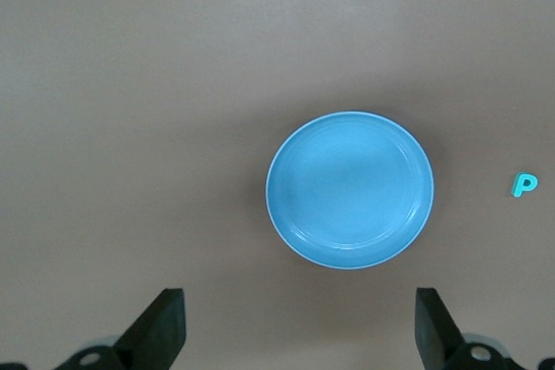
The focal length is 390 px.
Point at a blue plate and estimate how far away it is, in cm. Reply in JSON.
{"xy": [350, 176], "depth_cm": 48.0}
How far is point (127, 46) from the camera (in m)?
0.44
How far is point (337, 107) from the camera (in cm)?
46.3
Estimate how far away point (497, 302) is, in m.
0.54
